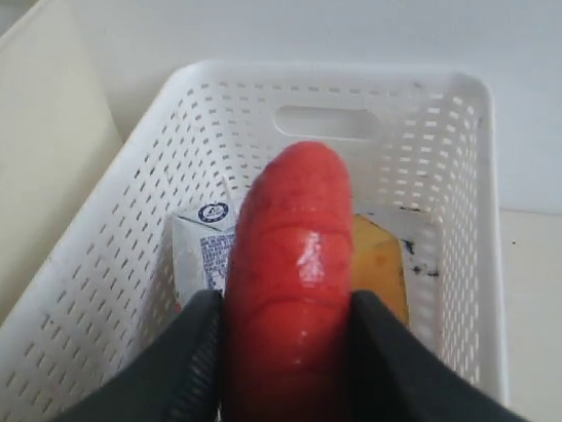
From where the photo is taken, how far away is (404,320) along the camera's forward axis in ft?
0.744

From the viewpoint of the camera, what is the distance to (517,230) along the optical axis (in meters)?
0.267

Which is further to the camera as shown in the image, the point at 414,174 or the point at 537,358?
the point at 414,174

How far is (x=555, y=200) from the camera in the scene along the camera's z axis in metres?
0.263

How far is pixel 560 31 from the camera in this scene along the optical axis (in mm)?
197

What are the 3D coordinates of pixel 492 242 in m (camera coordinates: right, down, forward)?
(0.066, 0.010, 0.159)

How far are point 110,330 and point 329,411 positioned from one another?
0.445 ft

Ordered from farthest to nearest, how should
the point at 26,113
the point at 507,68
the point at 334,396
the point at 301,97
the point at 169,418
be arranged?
the point at 301,97 → the point at 507,68 → the point at 26,113 → the point at 334,396 → the point at 169,418

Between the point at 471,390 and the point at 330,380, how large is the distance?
0.087 feet

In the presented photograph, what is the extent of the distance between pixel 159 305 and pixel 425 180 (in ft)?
0.474

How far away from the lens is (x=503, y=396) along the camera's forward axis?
129 mm

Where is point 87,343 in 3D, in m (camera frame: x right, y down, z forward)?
(-0.072, 0.049, 0.194)

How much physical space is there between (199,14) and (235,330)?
17.6 cm

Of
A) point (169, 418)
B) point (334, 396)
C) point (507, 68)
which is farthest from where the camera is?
point (507, 68)

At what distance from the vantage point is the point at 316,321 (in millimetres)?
96

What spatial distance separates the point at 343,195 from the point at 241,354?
40 mm

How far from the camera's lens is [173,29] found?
24.0 centimetres

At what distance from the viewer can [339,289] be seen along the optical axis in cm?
10.2

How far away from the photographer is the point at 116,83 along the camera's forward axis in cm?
27.5

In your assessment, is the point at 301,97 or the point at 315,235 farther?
the point at 301,97

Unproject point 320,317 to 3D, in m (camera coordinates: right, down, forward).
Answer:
(0.007, 0.020, 0.097)

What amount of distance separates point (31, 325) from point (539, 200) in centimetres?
24.1
